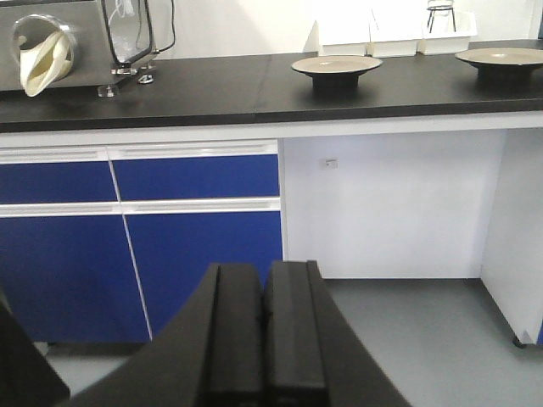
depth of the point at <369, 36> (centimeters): 130.6
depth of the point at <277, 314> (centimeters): 8.8
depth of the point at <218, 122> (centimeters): 90.5
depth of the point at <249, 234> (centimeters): 104.3
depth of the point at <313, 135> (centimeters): 91.8
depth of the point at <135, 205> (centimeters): 102.4
